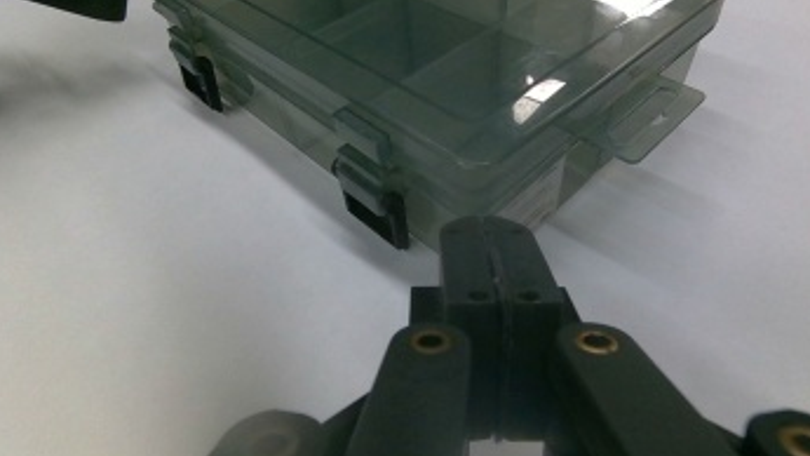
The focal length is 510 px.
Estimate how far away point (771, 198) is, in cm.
17.0
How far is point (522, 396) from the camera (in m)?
0.077
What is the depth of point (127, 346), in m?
0.151
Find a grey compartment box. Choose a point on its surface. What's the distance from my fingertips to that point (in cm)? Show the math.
Where the fingertips would meet: at (476, 257), depth ≈ 11.2 cm
Grey compartment box: at (463, 69), depth ≈ 15.6 cm
Ahead = object depth − fingertip depth = 15.6 − 11.2 = 4.4 cm
Right of the fingertips ≈ 0.0 cm
Down from the fingertips ≈ -5.5 cm
Total distance = √(ahead² + right² + down²) = √(4.4² + 0.0² + (-5.5)²) = 7.0 cm
